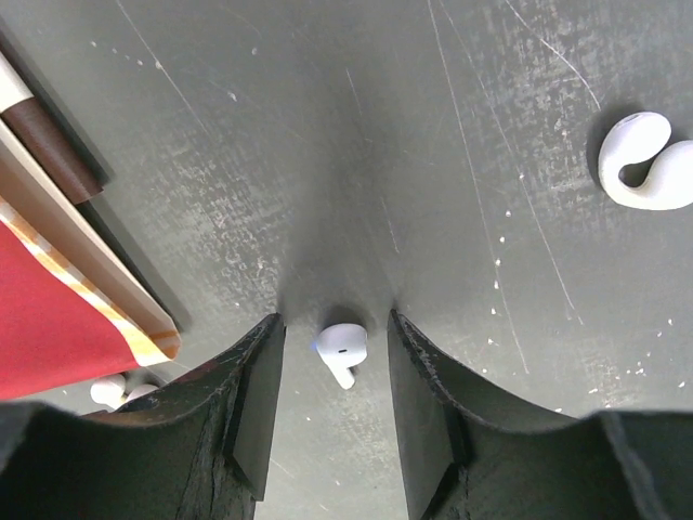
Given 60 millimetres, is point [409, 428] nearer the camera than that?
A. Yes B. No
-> B
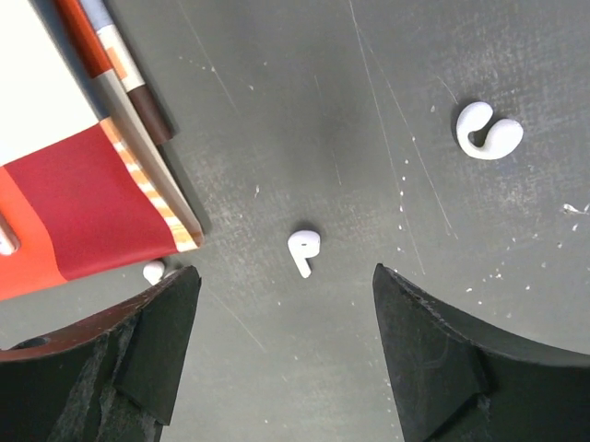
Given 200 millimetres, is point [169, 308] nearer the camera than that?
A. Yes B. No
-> A
